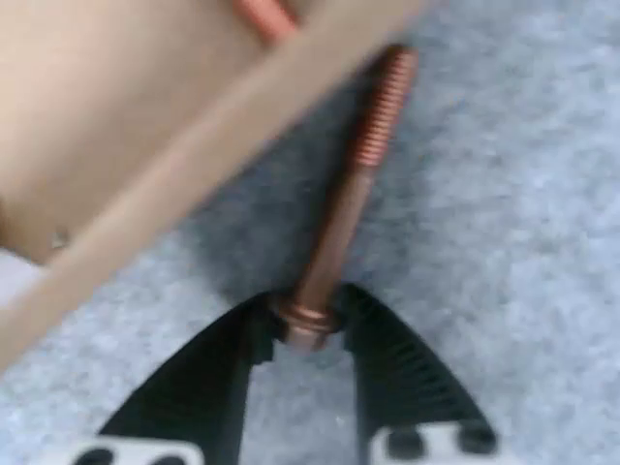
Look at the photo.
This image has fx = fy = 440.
| depth at the copper bolt seen at (344, 208) | 10.3cm |
| the spot at (423, 398) depth estimate | 8.5cm |
| 3D dist the copper bolt seen at (344, 208) to the spot at (431, 15) | 4.8cm |
| front-most of the spot at (35, 94), the spot at (500, 407) | The spot at (35, 94) |
| lens-to-spot at (564, 269) distance | 11.6cm |
